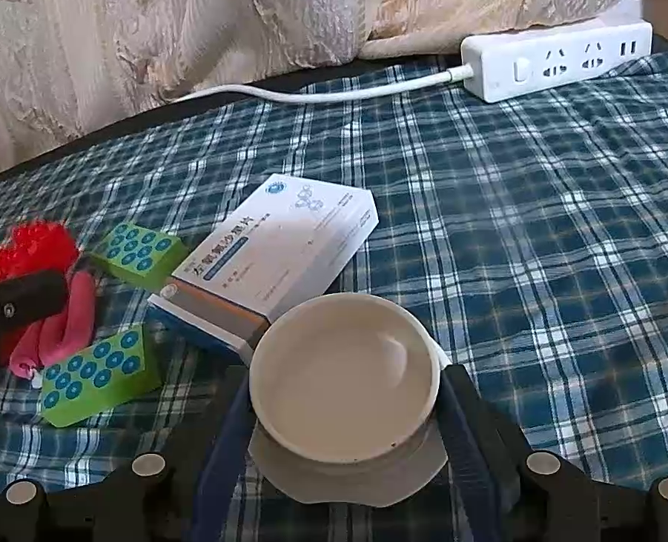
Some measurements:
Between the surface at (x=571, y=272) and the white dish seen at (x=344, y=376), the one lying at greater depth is the surface at (x=571, y=272).
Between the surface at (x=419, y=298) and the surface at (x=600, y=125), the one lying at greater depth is the surface at (x=600, y=125).
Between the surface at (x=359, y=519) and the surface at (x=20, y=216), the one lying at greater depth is the surface at (x=20, y=216).
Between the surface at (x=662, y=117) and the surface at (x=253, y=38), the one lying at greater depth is the surface at (x=253, y=38).
